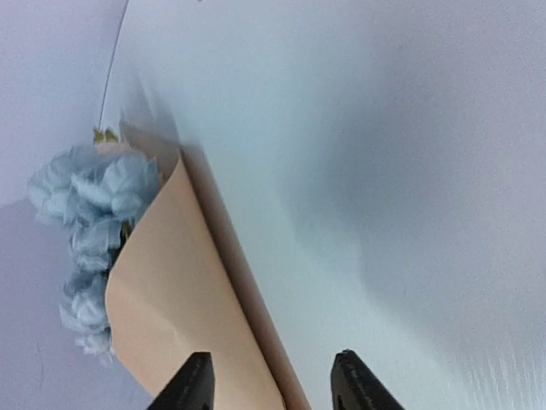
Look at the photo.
Which is the more faraway one, point (516, 180) or point (71, 307)?
Answer: point (71, 307)
How far is point (328, 187) from where the picture was taken? [mm] Leave out the unit.
Answer: 115
Give the 3D distance separating point (165, 130) and point (516, 180). [mm] Leave out the unit.
Answer: 212
Straight-line distance, point (103, 294) to point (280, 67)? [mm] Leave out the unit.
Answer: 189
Now find how far point (71, 307) is from point (328, 187). [mm] Leave out the unit.
Answer: 206
